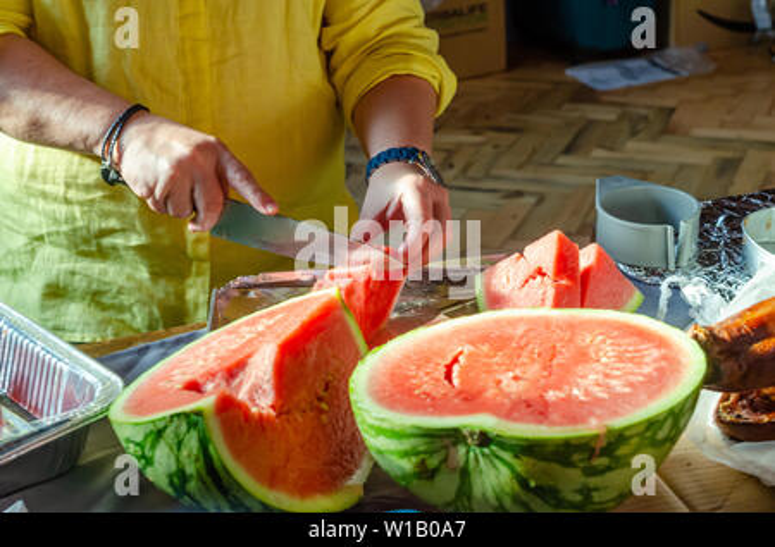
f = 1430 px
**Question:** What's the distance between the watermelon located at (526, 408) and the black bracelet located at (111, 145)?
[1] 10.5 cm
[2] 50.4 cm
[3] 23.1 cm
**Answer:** [2]

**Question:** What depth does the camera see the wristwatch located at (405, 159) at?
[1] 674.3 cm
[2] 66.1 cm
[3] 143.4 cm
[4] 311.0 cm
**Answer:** [3]

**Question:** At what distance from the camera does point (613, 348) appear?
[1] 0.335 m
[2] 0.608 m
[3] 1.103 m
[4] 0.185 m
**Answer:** [3]

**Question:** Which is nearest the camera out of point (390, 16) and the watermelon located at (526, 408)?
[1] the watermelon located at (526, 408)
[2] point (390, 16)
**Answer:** [1]

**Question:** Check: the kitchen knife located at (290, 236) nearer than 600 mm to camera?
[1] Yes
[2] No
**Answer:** [2]

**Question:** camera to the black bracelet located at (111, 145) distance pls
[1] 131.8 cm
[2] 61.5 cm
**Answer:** [1]

